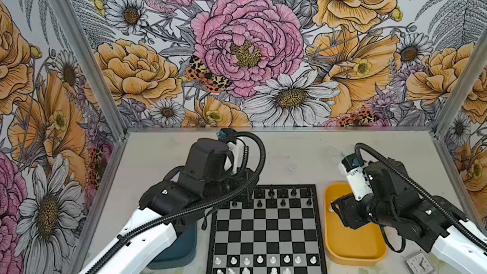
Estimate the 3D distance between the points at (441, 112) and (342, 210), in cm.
75.9
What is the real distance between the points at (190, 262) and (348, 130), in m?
0.746
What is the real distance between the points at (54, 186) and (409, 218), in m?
0.873
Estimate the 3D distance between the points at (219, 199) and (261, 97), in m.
0.714
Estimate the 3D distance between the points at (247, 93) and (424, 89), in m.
0.607
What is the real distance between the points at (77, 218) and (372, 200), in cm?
85.7
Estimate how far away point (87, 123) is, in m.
1.062
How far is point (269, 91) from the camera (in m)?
1.150
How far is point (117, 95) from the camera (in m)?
1.160
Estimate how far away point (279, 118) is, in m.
1.249
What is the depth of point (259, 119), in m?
1.251
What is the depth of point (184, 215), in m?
0.516
